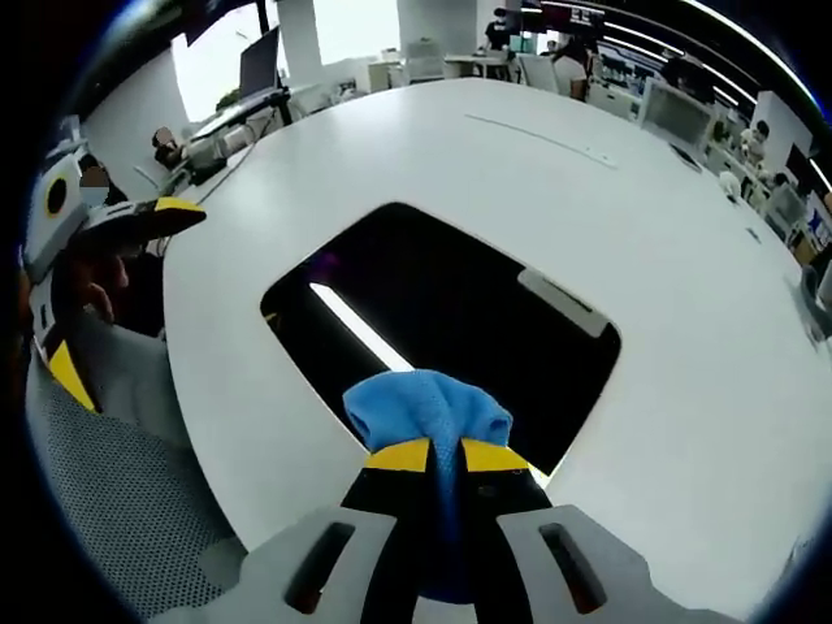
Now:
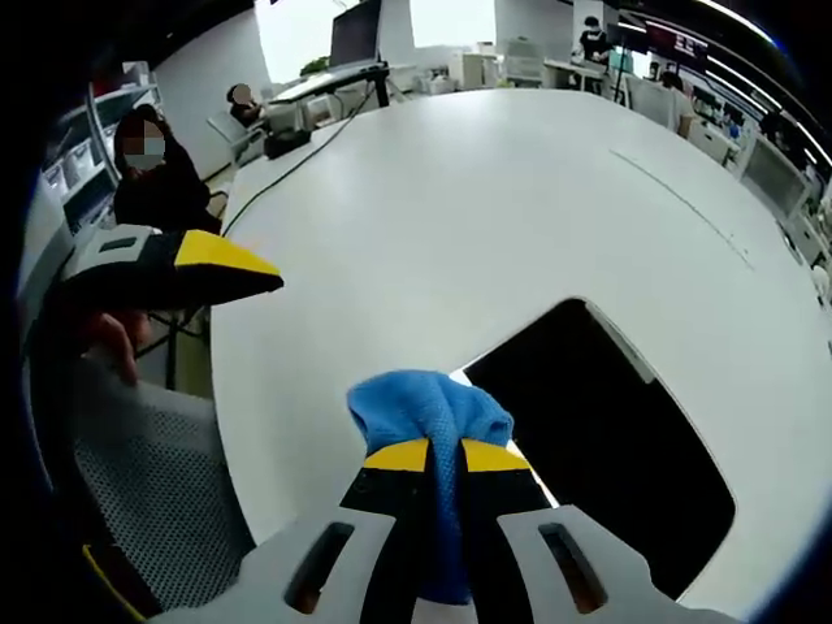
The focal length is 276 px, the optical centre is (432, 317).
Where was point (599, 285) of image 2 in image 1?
[418, 194]
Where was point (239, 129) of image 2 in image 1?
[165, 172]
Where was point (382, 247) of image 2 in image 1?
[272, 214]
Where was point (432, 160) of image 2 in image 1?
[312, 156]
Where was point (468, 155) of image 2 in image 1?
[339, 146]
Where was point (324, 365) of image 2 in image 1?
[234, 284]
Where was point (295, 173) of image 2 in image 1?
[217, 191]
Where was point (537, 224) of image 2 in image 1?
[377, 173]
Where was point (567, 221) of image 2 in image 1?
[401, 166]
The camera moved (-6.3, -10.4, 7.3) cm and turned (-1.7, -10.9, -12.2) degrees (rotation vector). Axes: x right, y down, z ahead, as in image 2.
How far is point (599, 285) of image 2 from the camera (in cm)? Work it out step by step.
Same point in image 1: (418, 194)
Lens distortion: too large to triangulate
Depth by eye ≈ 17.8 cm
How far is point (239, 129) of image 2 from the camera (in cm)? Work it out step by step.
Same point in image 1: (165, 172)
Lens distortion: too large to triangulate
Depth by eye ≈ 148.2 cm
